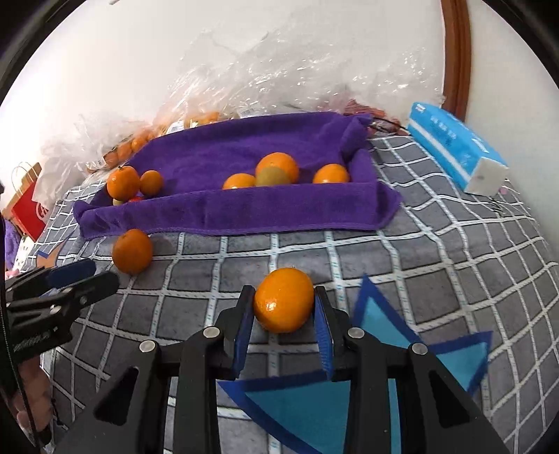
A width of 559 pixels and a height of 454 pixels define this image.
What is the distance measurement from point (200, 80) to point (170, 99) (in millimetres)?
78

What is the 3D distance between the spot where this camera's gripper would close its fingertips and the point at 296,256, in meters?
0.035

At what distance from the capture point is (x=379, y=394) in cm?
4.6

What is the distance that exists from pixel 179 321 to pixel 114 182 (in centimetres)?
17.5

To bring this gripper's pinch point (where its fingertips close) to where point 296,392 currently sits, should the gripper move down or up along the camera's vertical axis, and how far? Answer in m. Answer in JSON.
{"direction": "down", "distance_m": 0.044}

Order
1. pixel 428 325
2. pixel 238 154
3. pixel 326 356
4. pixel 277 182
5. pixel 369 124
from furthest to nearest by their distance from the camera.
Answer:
pixel 238 154 > pixel 369 124 > pixel 277 182 > pixel 428 325 > pixel 326 356

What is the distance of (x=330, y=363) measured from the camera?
0.067 m

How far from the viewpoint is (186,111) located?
35.1 centimetres

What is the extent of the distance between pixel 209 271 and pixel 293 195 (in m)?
0.085

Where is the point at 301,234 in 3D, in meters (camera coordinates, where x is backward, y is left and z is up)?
(-0.170, -0.014, 0.003)

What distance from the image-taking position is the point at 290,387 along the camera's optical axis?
9.4 centimetres

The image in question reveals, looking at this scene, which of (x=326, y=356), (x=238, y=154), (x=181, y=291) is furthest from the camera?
(x=238, y=154)

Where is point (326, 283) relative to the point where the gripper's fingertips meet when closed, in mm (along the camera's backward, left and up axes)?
(-8, -27, 7)

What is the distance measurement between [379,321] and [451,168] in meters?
0.216

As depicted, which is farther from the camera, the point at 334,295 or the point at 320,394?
the point at 334,295

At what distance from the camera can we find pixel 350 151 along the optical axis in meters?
0.194

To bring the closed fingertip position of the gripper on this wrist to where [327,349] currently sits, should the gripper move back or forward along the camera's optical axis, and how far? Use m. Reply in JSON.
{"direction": "back", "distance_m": 0.056}

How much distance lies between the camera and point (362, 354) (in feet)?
0.212

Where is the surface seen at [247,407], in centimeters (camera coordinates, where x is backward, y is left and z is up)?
(-8.6, 1.9, -8.8)

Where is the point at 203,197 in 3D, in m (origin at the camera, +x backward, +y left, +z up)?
(-0.162, 0.063, 0.032)

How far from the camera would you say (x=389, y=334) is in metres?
0.109

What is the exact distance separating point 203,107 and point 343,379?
18.08 inches

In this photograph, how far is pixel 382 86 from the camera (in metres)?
0.312

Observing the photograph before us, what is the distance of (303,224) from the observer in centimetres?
16.5

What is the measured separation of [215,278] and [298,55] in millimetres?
326

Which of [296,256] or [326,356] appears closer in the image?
[326,356]
